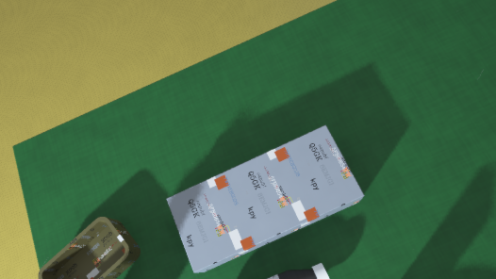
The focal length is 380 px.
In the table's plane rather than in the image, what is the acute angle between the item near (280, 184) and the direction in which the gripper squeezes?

about 24°

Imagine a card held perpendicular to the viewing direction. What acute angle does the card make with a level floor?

about 20°

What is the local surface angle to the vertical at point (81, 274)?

about 90°

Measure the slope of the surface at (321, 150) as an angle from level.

about 0°

